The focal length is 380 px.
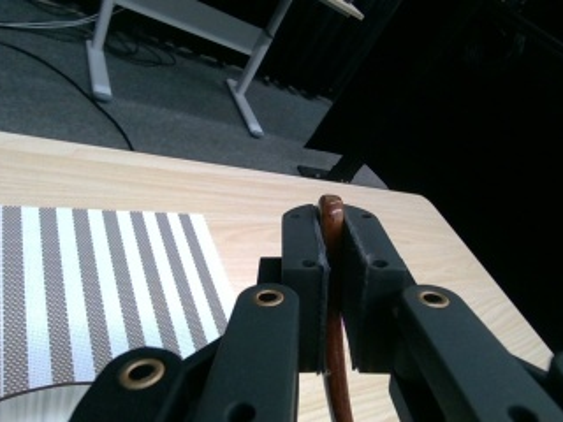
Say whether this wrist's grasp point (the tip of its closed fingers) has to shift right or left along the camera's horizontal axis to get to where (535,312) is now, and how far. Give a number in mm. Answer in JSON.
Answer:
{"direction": "right", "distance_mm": 841}

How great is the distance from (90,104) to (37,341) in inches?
57.79

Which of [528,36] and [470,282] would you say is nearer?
[470,282]

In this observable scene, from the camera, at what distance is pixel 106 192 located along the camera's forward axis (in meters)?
0.344

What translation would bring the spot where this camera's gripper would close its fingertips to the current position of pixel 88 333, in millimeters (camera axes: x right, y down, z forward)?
(-140, 73, 141)

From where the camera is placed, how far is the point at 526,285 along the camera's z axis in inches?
50.30

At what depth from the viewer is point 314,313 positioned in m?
0.080

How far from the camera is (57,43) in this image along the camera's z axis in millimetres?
1659

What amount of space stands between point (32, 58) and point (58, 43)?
0.212 metres

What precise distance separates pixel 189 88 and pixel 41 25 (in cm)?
65.7

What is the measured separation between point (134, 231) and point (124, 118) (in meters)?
1.348

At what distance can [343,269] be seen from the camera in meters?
0.095

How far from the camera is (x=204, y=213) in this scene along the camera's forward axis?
0.389 meters

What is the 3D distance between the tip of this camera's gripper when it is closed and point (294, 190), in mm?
394

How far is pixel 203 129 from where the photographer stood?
5.777 feet

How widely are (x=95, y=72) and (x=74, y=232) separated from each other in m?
1.538

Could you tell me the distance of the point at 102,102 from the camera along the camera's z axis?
153.0 centimetres

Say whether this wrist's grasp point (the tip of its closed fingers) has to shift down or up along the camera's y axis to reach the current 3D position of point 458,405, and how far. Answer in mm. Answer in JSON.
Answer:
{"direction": "down", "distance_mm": 18}

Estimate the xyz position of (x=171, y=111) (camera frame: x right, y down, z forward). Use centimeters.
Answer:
(-49.2, -44.7, 172.8)

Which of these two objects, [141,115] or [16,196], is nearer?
[16,196]

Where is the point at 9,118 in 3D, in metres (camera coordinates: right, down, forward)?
(-0.869, -0.296, 1.237)

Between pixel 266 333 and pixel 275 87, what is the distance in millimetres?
2661

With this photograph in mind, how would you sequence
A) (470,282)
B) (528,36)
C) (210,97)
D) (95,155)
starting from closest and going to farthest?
(95,155) → (470,282) → (528,36) → (210,97)

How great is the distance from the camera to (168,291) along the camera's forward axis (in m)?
0.306

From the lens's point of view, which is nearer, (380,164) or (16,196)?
(16,196)

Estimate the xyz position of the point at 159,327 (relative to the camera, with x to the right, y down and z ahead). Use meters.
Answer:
(-0.089, 0.085, 0.281)

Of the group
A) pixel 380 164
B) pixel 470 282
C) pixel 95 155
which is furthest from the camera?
pixel 380 164
